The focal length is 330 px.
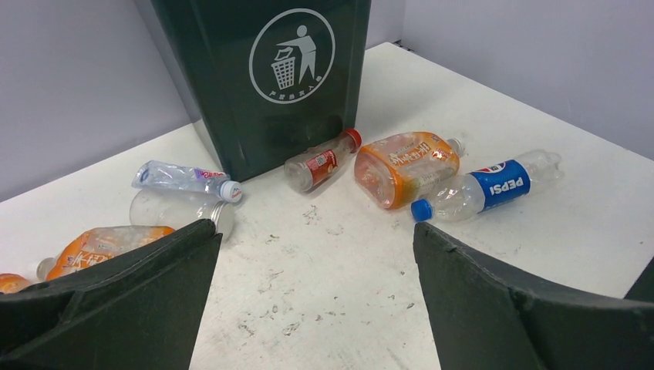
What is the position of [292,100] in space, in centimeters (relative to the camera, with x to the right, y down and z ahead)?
(-4.8, -13.0, 49.0)

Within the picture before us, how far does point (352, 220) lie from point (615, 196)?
41.0 centimetres

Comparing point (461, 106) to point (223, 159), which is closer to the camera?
point (223, 159)

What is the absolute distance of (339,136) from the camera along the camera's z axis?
1.901 feet

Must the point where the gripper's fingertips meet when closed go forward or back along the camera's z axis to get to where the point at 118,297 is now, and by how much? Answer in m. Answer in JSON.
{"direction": "back", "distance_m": 0.071}

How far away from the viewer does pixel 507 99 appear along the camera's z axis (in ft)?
2.288

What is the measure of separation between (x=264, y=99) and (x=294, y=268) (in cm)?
23.6

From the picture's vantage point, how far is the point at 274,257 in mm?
462

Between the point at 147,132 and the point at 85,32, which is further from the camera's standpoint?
the point at 147,132

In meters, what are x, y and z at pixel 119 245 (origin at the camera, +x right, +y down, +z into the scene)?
(-0.254, 0.070, 0.409)

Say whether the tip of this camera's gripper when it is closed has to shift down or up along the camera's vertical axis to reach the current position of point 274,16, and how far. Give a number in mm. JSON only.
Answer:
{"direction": "up", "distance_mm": 219}

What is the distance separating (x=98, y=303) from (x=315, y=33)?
430 millimetres

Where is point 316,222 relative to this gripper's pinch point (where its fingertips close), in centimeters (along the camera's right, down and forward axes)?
(-0.8, 3.3, 35.1)

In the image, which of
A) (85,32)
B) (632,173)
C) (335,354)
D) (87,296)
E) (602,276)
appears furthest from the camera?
(632,173)

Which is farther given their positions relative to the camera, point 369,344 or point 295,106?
point 295,106

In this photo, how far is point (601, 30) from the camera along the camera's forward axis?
575mm

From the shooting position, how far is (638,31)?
0.540 meters

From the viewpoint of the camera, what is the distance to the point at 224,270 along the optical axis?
45.1cm

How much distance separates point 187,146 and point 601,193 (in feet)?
2.312

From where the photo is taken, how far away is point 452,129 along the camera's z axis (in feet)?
2.087

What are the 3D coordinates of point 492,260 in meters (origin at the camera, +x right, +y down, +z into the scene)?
(0.048, 0.021, 0.096)

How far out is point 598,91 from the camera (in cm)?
61.9

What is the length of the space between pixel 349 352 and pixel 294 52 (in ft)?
1.228

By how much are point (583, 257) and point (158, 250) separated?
0.527 metres

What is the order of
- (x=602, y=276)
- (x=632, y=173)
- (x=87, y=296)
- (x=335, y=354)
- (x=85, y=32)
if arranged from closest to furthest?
(x=87, y=296), (x=335, y=354), (x=602, y=276), (x=85, y=32), (x=632, y=173)

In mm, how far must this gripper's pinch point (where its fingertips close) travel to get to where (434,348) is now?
305

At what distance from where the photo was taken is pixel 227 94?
42.8 cm
